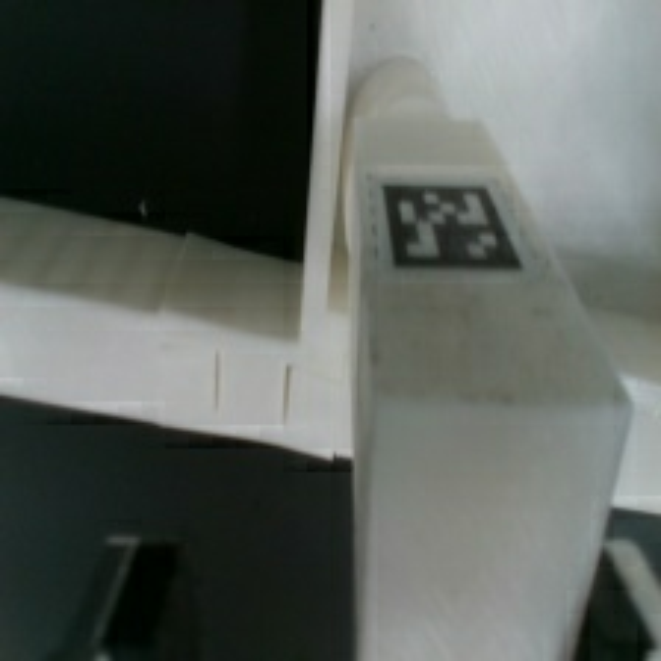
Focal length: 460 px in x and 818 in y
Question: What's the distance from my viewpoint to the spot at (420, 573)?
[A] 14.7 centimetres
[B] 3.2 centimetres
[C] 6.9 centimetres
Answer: [C]

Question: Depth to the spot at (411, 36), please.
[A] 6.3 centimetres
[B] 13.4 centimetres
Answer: [B]

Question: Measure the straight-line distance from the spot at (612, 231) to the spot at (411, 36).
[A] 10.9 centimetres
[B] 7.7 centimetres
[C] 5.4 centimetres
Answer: [B]

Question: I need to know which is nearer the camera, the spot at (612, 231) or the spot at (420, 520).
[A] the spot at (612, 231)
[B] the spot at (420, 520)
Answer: [B]

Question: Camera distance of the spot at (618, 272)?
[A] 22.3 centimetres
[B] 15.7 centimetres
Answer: [B]

